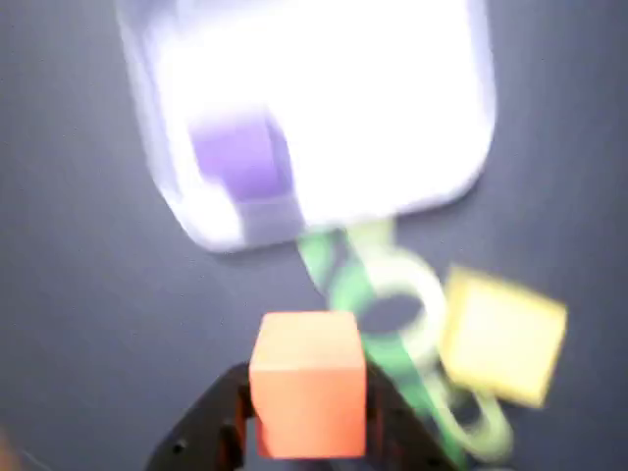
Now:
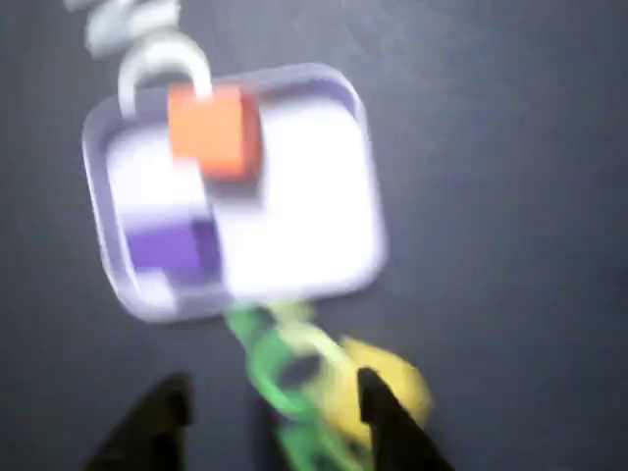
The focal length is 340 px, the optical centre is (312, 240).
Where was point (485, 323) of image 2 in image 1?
[619, 262]
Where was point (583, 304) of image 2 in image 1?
out of view
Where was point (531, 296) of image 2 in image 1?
out of view
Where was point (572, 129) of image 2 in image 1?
out of view
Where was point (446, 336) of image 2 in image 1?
[572, 281]
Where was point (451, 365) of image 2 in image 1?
[580, 317]
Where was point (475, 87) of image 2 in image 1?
out of view
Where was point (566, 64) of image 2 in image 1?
out of view
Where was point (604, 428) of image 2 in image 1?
out of view
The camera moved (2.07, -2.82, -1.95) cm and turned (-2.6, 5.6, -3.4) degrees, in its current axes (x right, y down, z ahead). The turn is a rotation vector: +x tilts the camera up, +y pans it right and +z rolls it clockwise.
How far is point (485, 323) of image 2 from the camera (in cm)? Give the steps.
In image 1: (619, 262)
Lens distortion: small
With the camera's turn undone = (619, 262) rotated by (2.6, -5.6, 3.4) degrees = (561, 261)
Disparity in x = 561 − 485 = 76 px
Pixels from centre = 561 − 312 = 249 px
Depth = (focal length × move right − pixels from centre × move ahead) / disparity = (340 × 2.07 − 249 × (-1.95)) / 76 = (703.8 − (-485.55)) / 76 = 1189.35 / 76 = 15.6 cm
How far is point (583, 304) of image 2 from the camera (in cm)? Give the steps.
In image 1: out of view, so can't triangulate
Depth by eye ≈ 14.8 cm
